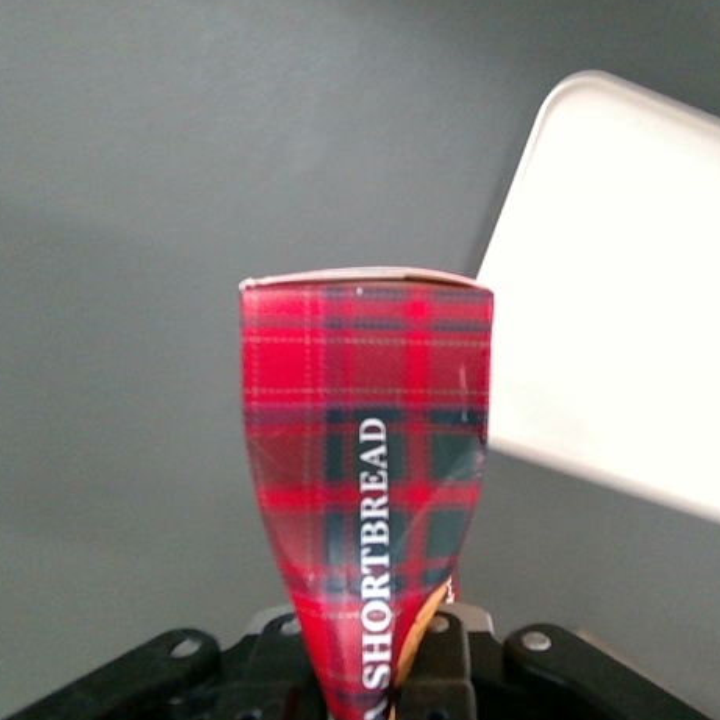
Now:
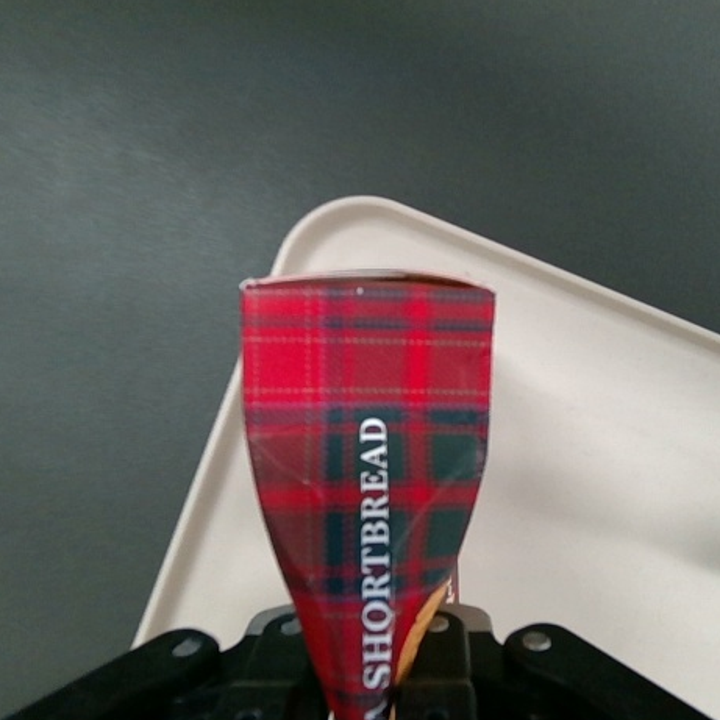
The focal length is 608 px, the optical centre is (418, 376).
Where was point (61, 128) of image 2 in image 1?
[411, 40]
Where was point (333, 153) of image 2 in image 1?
[563, 48]
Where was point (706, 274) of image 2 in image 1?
out of view
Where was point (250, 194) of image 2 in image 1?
[515, 76]
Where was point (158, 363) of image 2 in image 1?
[463, 179]
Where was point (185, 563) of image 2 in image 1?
hidden
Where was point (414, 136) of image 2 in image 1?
[612, 34]
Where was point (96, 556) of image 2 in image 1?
hidden
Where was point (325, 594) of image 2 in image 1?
on the gripper
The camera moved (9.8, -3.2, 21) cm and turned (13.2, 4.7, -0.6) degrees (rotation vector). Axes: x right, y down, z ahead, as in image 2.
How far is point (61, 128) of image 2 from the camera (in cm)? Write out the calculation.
Match in image 1: (411, 40)
Lens distortion: small
Corrected for the turn = (411, 40) rotated by (-13.2, -4.7, 0.6) degrees = (366, 204)
Shift in x = 366 - 61 = 305 px
Pixels from centre = 366 - 418 = -52 px
Depth = (focal length * move right - pixels from centre * move ahead) / shift = (608 * 9.8 - (-52) * 21) / 305 = (5958.4 - (-1092)) / 305 = 7050.4 / 305 = 23.1 cm
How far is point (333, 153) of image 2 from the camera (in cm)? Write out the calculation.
Match in image 1: (563, 48)
Lens distortion: small
Corrected for the turn = (563, 48) rotated by (-13.2, -4.7, 0.6) degrees = (503, 216)
Shift in x = 503 - 333 = 170 px
Pixels from centre = 503 - 418 = 85 px
Depth = (focal length * move right - pixels from centre * move ahead) / shift = (608 * 9.8 - 85 * 21) / 170 = (5958.4 - 1785) / 170 = 4173.4 / 170 = 24.5 cm
